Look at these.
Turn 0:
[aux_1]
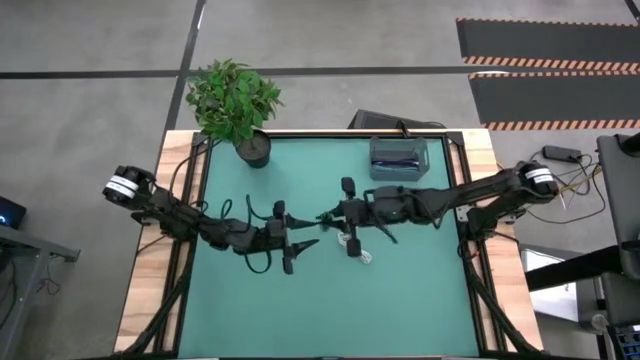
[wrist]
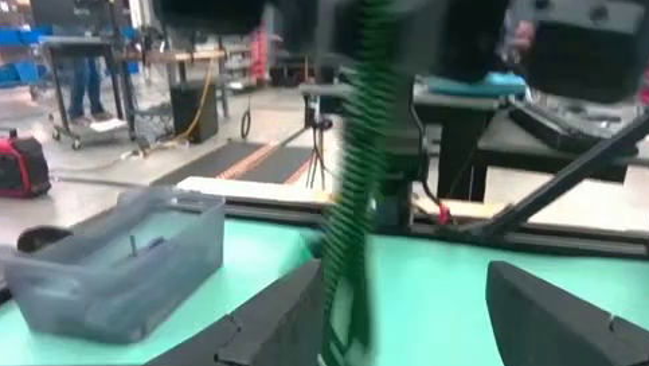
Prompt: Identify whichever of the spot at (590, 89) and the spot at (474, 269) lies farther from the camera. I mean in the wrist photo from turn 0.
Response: The spot at (474, 269).

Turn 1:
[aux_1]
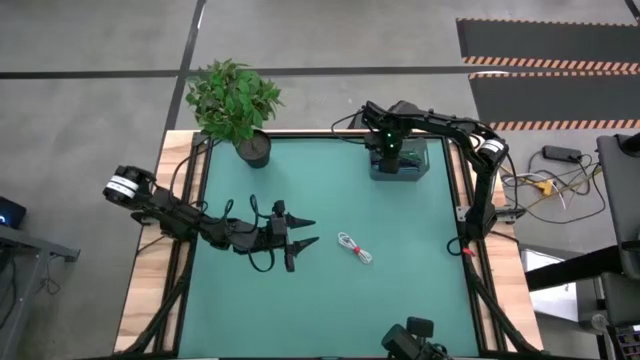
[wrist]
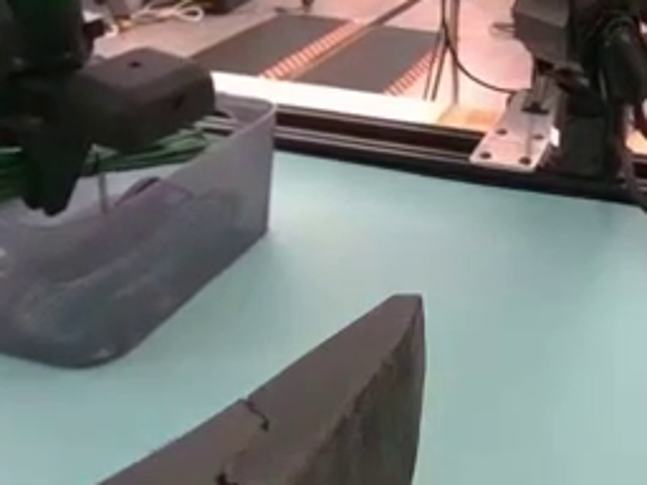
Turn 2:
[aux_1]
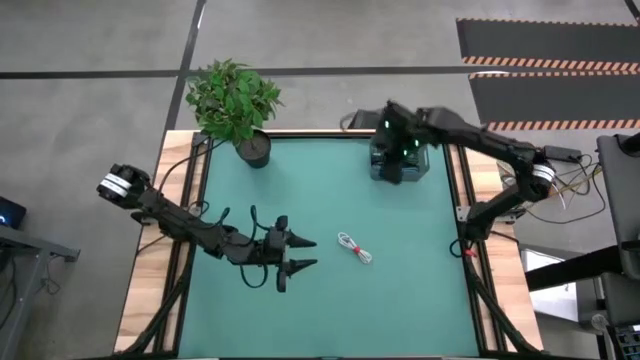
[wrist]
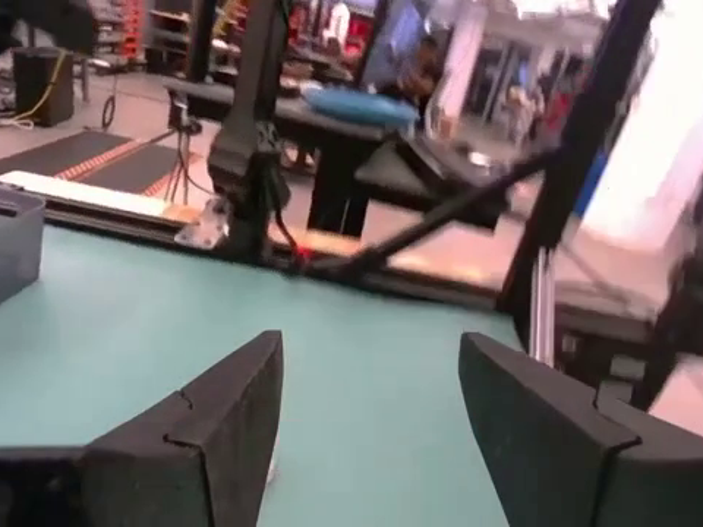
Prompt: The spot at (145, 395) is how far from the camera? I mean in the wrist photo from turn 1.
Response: 455 mm.

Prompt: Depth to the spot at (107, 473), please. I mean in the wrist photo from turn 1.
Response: 405 mm.

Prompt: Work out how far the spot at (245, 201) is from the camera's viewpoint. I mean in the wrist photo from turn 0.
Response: 774 mm.

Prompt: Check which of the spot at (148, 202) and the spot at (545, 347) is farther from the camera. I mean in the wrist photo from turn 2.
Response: The spot at (148, 202).

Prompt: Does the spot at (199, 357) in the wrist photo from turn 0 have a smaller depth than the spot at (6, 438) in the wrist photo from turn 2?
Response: Yes.

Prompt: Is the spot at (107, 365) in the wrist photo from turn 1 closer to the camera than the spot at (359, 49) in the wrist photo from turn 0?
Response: No.

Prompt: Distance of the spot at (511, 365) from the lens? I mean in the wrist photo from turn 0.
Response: 86 mm.

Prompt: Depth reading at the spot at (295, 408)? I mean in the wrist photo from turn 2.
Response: 443 mm.

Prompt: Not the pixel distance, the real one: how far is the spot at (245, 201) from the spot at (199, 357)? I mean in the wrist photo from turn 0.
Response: 723 mm.

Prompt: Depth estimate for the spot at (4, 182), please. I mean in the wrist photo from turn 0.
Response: 3572 mm.

